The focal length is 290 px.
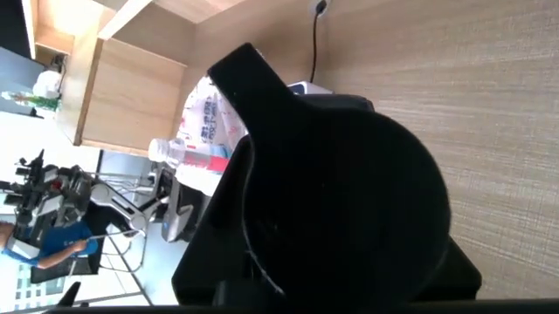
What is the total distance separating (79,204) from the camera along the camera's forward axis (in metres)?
1.604

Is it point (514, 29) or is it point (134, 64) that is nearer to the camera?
point (514, 29)

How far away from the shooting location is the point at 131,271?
9.635ft

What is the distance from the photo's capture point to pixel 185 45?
0.941 m

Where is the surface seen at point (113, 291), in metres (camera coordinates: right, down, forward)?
(-1.565, 1.285, 2.651)

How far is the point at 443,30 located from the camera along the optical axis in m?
0.355

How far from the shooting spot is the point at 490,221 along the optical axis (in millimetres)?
283

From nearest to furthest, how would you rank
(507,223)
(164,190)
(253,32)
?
(507,223) → (253,32) → (164,190)

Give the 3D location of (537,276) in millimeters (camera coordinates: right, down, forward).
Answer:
(229, 108, 251)

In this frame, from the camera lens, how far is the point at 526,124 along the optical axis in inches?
10.86

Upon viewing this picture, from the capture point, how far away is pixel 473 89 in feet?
1.038

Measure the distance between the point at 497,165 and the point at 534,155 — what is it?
2.9 centimetres

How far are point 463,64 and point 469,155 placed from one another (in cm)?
10.9

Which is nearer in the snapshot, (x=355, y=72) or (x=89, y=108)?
(x=355, y=72)

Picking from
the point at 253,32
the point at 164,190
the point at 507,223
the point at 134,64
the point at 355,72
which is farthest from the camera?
the point at 164,190

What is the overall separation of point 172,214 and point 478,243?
2009 mm

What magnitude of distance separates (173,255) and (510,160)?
8.275 feet

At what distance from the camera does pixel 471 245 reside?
0.291 meters

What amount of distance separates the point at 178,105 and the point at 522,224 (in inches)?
37.33

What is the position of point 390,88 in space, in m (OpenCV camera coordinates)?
(0.154, -0.093, 0.394)

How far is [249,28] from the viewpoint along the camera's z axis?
0.736 m

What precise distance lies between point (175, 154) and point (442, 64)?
1.404 feet
